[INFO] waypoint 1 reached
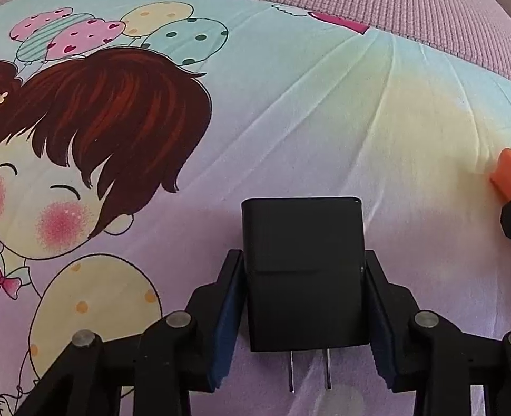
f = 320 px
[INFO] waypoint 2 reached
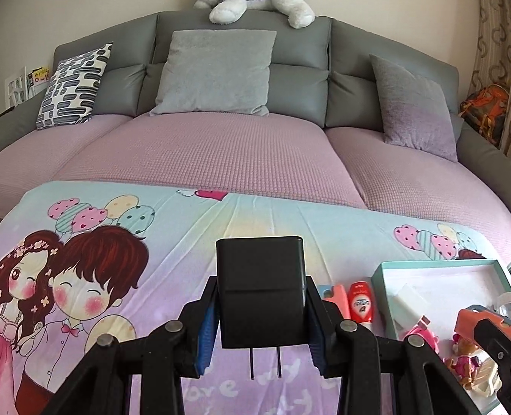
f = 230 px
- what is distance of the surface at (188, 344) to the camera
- 6.7 cm
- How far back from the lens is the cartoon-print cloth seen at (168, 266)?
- 25.2 cm
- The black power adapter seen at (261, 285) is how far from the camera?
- 9.7 cm
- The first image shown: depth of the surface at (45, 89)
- 16.5 cm
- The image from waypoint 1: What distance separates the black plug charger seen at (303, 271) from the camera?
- 9.9 cm
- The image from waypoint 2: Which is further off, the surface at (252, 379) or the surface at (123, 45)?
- the surface at (123, 45)
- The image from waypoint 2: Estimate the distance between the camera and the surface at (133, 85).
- 82.4 cm
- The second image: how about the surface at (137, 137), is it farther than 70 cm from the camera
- no
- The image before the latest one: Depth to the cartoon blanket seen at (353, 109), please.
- 16.6 cm
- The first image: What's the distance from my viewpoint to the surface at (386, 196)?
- 14.0 cm
